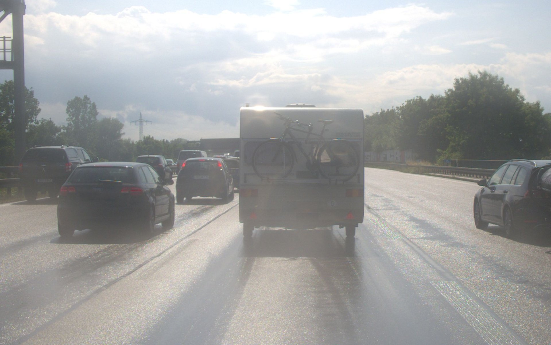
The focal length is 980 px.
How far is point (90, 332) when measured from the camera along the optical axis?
336 inches

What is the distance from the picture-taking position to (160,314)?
30.7 feet

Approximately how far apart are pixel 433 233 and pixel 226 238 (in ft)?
13.7

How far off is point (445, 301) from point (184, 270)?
3.96 meters

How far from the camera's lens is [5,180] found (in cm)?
3253

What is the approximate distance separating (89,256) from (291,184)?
3540 millimetres

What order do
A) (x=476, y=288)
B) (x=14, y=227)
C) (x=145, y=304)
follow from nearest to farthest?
1. (x=145, y=304)
2. (x=476, y=288)
3. (x=14, y=227)

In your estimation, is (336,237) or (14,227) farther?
(14,227)

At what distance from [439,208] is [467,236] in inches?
370

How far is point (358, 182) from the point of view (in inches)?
647

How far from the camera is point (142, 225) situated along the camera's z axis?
1750 centimetres

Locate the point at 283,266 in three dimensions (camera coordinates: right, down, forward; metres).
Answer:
(0.14, 1.32, 13.37)

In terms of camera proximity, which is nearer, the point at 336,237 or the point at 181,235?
the point at 336,237

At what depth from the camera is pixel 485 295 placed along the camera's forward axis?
34.7ft

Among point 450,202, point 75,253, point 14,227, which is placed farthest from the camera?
point 450,202

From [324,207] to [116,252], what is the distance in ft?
11.8

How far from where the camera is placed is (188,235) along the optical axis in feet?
60.8

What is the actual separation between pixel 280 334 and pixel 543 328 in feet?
7.53

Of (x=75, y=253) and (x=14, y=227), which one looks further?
(x=14, y=227)

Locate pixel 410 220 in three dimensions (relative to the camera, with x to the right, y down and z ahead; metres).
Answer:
(3.19, 1.19, 22.93)

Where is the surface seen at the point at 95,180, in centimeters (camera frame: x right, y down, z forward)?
(-319, 21, 1762)

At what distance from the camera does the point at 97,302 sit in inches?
399

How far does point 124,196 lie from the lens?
683 inches
